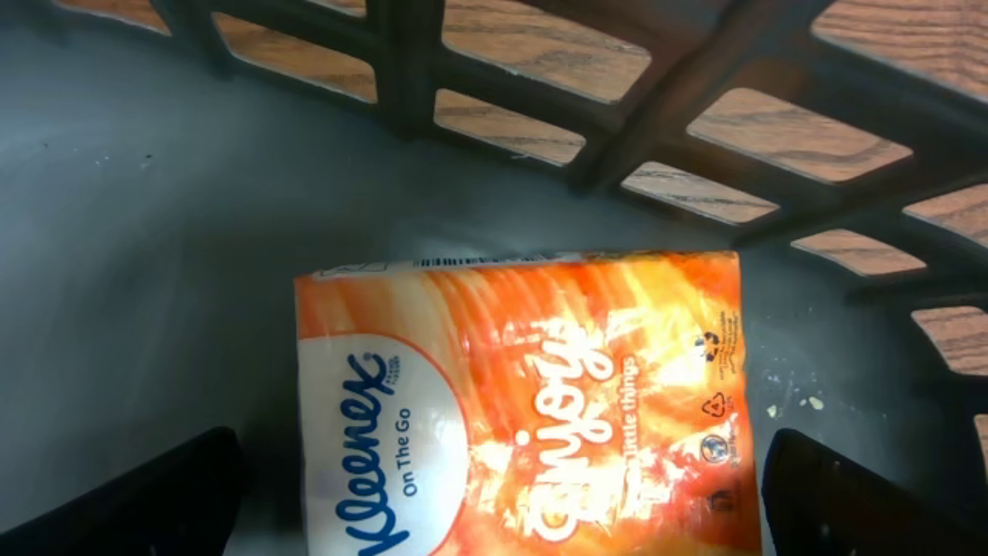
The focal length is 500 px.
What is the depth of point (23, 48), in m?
0.09
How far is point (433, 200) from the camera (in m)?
0.11
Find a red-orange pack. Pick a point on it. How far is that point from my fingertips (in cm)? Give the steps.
Where the fingertips would meet: at (490, 457), depth: about 9.5 cm
Red-orange pack: at (527, 427), depth: about 7.7 cm
Ahead = object depth - fingertip depth = 7.7 - 9.5 = -1.8 cm
Right of the fingertips: about 0.6 cm
Down from the fingertips: about -1.1 cm
Total distance = sqrt(ahead^2 + right^2 + down^2) = sqrt((-1.8)^2 + 0.6^2 + (-1.1)^2) = 2.2 cm
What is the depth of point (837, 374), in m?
0.11
